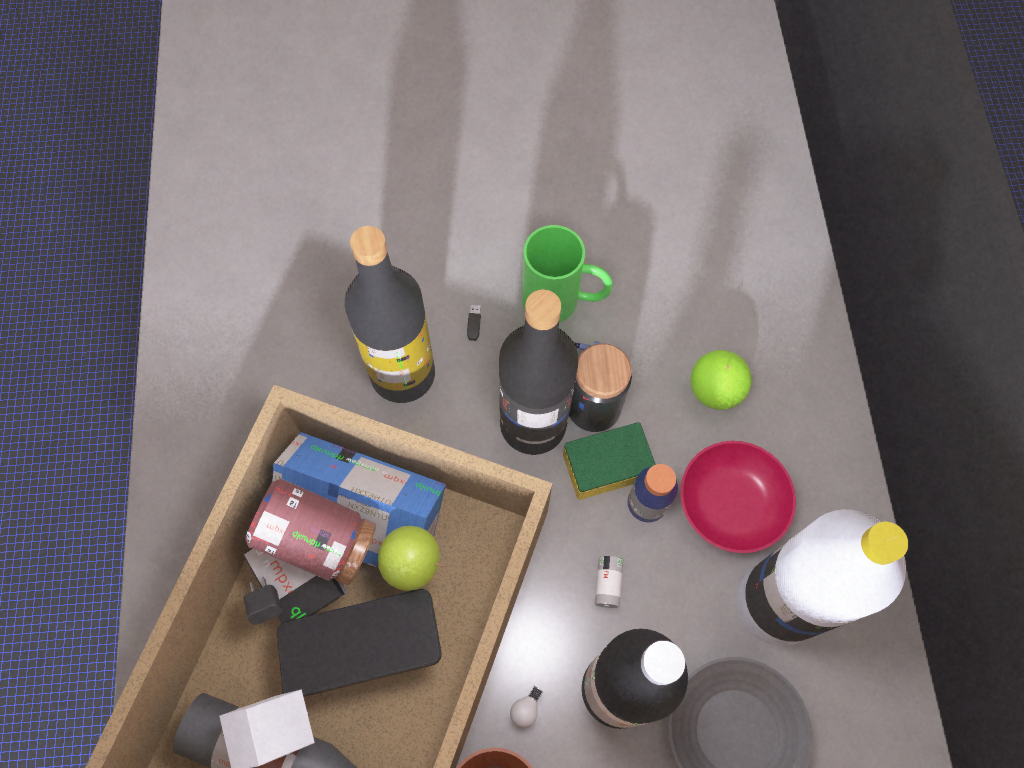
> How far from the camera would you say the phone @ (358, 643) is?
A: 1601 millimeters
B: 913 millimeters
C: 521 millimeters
B: 913 millimeters
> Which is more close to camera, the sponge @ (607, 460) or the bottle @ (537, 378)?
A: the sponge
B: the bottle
B: the bottle
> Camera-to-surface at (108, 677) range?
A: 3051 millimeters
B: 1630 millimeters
B: 1630 millimeters
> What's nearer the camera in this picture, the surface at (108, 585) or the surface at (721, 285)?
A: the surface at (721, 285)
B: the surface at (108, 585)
A: the surface at (721, 285)
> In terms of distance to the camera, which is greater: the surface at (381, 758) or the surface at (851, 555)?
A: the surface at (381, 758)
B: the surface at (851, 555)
A: the surface at (381, 758)
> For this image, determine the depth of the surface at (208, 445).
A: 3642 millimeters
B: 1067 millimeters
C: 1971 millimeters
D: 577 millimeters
B: 1067 millimeters
